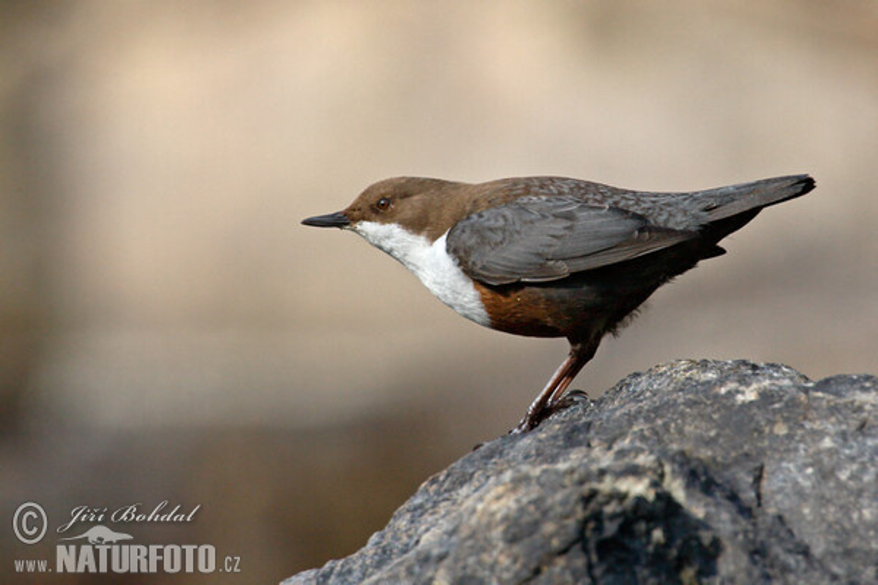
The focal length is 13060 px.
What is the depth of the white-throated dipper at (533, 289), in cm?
435.9
